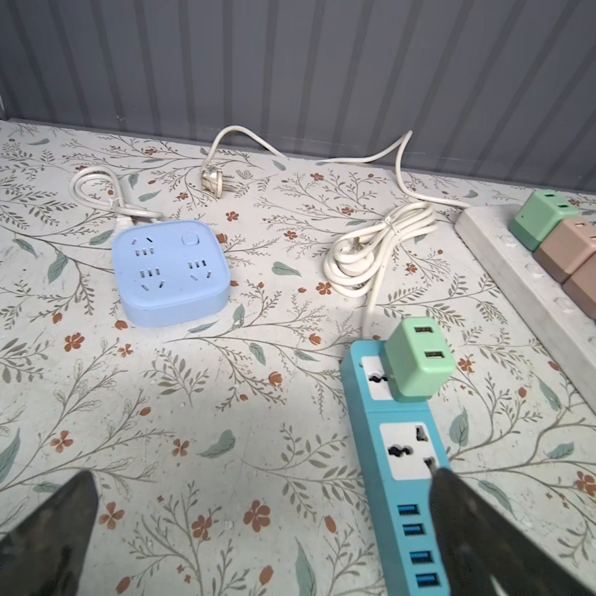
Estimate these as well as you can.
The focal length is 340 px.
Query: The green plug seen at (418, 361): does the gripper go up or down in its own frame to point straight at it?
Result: down
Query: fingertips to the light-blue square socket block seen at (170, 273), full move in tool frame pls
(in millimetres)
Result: 78 to the left, 27 down and 213 forward
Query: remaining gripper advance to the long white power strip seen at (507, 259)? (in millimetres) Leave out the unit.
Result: 264
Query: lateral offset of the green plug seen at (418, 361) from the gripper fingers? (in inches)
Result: 4.0 to the right
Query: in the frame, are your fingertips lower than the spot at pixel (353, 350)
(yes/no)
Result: Yes.
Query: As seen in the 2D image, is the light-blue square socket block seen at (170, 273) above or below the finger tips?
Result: Above.
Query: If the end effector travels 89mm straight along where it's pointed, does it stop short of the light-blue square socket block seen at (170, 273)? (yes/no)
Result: Yes.
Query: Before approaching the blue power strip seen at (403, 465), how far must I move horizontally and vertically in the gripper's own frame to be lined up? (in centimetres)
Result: 9.3 to the right and 10.0 down
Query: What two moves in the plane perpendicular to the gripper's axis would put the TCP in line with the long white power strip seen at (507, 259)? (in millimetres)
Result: 259 to the right and 34 down
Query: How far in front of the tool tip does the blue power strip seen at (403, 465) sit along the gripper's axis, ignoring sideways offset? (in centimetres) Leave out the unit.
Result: 8.6
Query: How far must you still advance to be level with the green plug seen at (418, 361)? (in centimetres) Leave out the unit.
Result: 11.0
